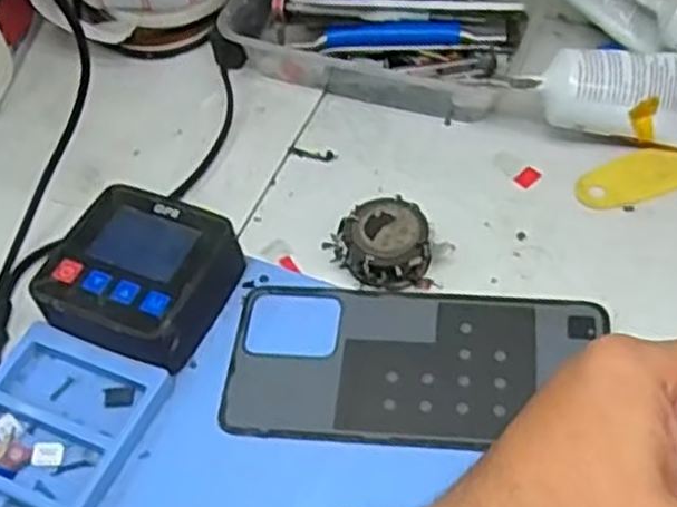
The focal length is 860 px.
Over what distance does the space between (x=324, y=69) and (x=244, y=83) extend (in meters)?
0.047

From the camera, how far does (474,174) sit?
1.447 ft

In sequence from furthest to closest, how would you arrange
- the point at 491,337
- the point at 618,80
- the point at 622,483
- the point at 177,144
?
the point at 177,144 > the point at 618,80 > the point at 491,337 > the point at 622,483

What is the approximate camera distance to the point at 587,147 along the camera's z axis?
1.446 feet

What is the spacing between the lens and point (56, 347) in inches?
14.97

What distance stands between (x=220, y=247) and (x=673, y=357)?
0.648ft

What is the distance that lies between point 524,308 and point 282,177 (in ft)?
0.485

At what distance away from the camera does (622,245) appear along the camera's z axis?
40.3cm

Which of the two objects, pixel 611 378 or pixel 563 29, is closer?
pixel 611 378

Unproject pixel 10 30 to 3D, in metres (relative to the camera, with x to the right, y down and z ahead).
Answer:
(-0.190, -0.130, 0.510)

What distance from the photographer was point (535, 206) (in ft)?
1.388

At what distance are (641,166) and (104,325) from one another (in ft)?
0.886

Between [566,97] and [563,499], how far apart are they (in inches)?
9.32

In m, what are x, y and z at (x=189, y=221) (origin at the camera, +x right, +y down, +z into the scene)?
(-0.066, -0.014, 0.386)

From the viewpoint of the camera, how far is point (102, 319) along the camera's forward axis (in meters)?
0.359

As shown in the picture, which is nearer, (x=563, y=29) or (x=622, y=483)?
(x=622, y=483)

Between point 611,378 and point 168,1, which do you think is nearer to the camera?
point 611,378

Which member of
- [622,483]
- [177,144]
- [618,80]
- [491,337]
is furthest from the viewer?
[177,144]

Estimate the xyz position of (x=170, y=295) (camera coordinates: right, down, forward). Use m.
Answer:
(-0.070, 0.018, 0.362)

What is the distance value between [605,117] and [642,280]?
85 millimetres

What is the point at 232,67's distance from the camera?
495 millimetres

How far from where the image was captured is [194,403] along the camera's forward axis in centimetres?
36.4

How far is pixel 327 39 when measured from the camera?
19.36 inches
